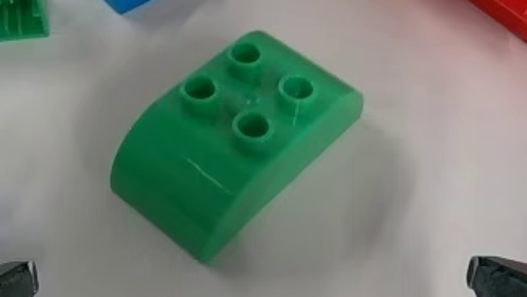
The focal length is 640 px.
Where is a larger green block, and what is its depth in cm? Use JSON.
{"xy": [232, 135], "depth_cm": 14.8}
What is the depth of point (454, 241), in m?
0.159
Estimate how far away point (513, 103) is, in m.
0.185
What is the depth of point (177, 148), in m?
0.148
